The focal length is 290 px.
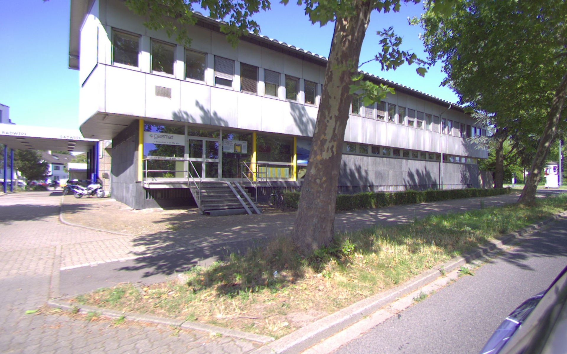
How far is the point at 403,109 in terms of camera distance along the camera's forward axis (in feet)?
81.7

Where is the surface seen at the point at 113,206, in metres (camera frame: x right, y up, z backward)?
(-7.98, -1.54, -14.06)

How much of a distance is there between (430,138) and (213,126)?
69.0ft

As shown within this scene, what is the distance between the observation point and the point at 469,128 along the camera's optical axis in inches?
1280

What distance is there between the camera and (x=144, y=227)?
8.71m

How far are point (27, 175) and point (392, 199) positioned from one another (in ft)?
145

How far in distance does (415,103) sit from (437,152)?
6393mm

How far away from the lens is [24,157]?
37.1m

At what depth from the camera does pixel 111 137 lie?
1920cm

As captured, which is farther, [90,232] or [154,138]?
[154,138]

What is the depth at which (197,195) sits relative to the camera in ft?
40.2

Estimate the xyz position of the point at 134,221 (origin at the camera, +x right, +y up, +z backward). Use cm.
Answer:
(-494, -155, -996)

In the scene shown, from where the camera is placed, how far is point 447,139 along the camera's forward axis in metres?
29.4

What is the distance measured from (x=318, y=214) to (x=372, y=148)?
513 inches

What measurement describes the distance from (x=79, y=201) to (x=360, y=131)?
18658mm

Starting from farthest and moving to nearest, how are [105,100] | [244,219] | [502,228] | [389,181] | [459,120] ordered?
[459,120] > [389,181] > [105,100] > [244,219] > [502,228]

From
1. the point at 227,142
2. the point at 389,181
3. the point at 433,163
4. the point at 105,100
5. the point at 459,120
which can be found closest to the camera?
the point at 105,100

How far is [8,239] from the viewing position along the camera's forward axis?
7175 millimetres

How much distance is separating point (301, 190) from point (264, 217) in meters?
7.81

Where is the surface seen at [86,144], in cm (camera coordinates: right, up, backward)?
(-1822, 265, -2769)

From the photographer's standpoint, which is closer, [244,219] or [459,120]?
[244,219]

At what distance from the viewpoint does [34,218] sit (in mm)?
11165

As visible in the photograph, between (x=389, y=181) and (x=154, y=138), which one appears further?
(x=389, y=181)
